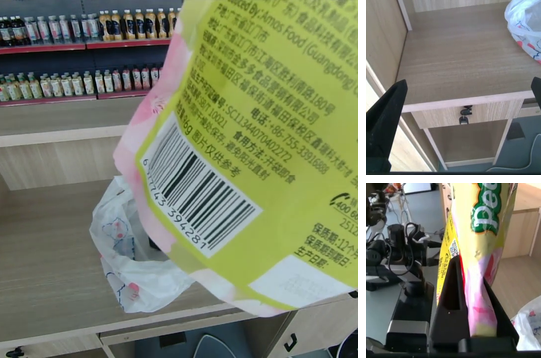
depth to the spot at pixel [420, 251]:
59.6 centimetres
distance from camera to the spot at pixel [524, 338]:
42.9 centimetres
front-most of the spot at pixel [502, 280], the spot at pixel [385, 284]:
the spot at pixel [502, 280]
measured depth of the spot at pixel [411, 339]:
58.1 centimetres
the spot at pixel [414, 317] distance to camera:
63.2 centimetres
the spot at pixel [513, 296] z-depth:
67.7 centimetres
real distance the spot at pixel [502, 280] to the spot at pixel [420, 251]:
41.0 centimetres
